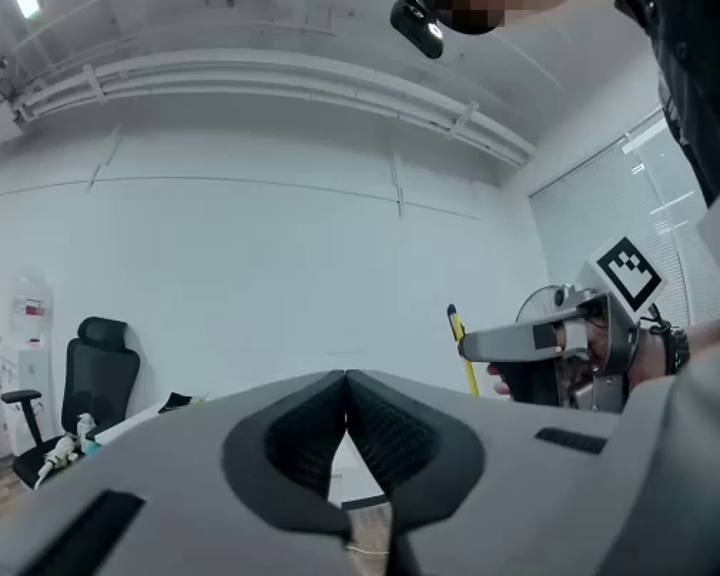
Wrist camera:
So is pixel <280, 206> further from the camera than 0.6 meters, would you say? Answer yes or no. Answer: Yes.
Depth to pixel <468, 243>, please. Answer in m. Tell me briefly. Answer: The distance from the camera to pixel <468, 243> is 1.69 meters.
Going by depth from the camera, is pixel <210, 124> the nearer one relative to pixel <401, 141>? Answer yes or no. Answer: Yes.
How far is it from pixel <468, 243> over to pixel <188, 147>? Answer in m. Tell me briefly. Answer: The distance separating pixel <468, 243> and pixel <188, 147> is roughly 2.40 meters.
